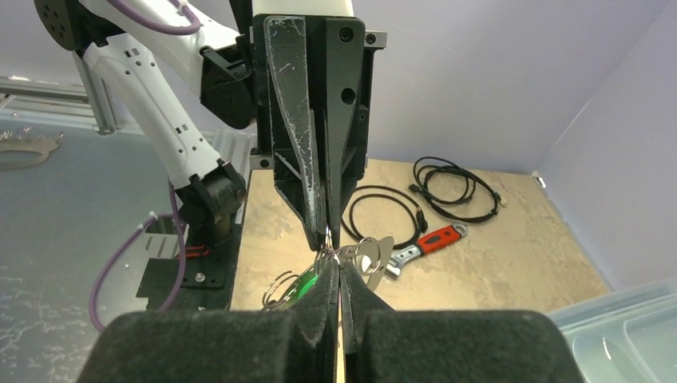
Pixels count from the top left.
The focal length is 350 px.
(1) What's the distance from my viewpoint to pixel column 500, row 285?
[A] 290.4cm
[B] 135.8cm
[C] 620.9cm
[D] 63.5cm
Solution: [D]
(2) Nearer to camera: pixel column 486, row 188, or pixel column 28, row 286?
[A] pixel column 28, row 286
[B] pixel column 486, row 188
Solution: [A]
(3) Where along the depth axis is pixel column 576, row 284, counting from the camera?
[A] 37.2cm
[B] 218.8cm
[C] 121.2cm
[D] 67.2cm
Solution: [D]
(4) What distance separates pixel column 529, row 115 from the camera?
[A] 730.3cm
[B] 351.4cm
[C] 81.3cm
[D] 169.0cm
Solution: [C]
